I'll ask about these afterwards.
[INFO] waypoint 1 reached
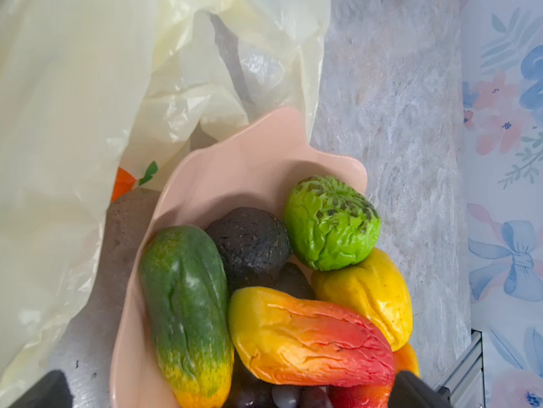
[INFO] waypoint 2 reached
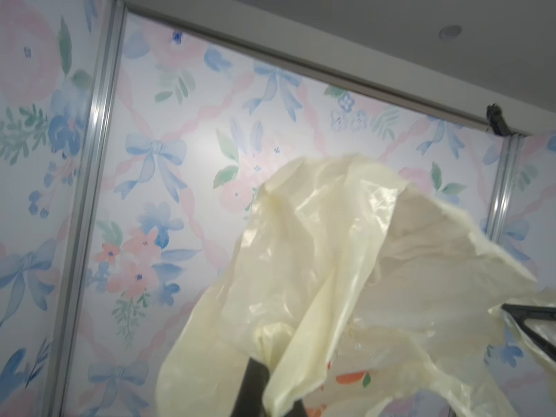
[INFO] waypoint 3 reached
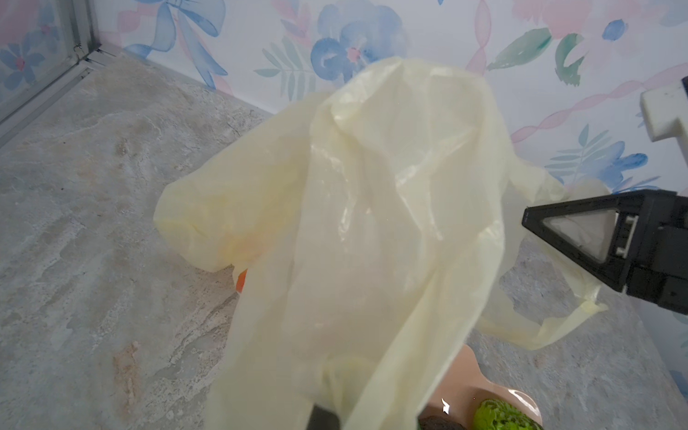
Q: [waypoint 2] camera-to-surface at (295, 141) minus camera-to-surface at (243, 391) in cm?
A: 58.7
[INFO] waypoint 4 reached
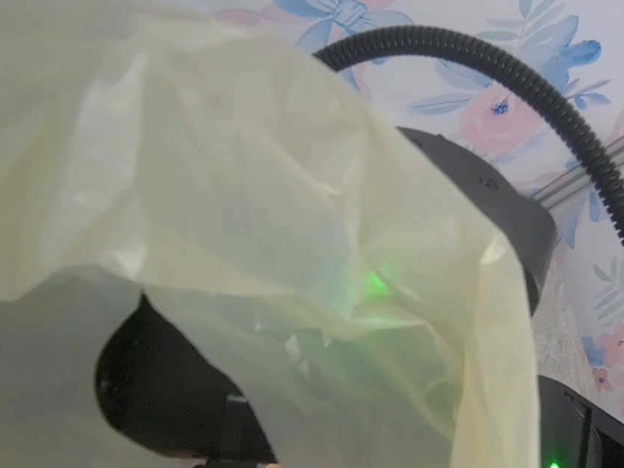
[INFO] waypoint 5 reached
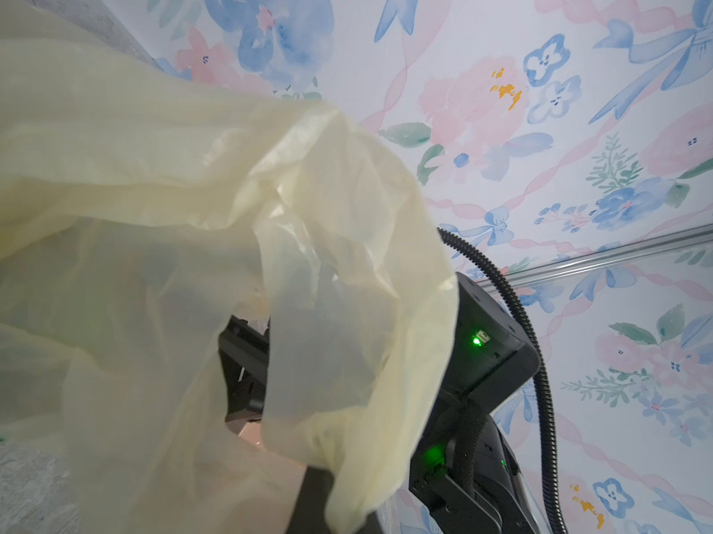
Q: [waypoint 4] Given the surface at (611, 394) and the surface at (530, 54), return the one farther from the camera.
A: surface at (611, 394)
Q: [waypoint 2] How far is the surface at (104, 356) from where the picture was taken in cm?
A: 57.7
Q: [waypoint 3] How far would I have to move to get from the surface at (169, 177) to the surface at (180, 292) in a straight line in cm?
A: 14.2
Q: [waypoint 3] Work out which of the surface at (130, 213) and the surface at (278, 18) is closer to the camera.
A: surface at (130, 213)
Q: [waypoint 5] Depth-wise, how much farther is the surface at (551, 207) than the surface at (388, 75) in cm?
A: 27.6
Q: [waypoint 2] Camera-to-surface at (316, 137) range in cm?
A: 66.3
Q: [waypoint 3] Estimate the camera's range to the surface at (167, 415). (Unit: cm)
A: 25.5
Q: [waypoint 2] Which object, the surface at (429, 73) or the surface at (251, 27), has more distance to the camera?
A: surface at (429, 73)
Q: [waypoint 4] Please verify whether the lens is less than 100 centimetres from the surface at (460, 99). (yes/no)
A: Yes
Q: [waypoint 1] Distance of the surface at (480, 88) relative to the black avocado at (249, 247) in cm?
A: 71.0
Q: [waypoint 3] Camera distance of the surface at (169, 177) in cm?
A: 37.6
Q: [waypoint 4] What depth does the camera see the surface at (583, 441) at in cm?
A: 16.3
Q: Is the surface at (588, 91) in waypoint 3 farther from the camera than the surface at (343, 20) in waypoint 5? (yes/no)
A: Yes
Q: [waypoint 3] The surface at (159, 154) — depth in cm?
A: 38.6
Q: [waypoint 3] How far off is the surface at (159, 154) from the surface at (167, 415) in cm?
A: 27.5
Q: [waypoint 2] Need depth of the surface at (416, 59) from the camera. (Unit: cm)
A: 67.0
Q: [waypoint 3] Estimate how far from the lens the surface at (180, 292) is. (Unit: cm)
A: 30.9
